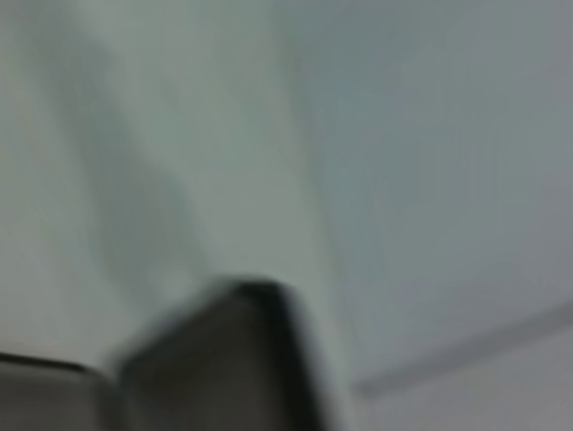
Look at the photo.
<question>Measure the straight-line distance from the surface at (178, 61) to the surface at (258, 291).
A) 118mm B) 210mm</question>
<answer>B</answer>
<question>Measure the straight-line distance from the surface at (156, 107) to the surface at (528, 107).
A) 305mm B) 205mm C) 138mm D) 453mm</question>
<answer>B</answer>
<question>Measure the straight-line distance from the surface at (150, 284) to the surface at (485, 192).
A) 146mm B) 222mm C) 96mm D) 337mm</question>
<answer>B</answer>
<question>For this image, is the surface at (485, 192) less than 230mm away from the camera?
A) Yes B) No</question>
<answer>B</answer>
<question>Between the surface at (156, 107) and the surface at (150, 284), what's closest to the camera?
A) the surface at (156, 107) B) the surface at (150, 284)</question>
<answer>B</answer>
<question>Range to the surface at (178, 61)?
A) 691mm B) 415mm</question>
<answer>B</answer>
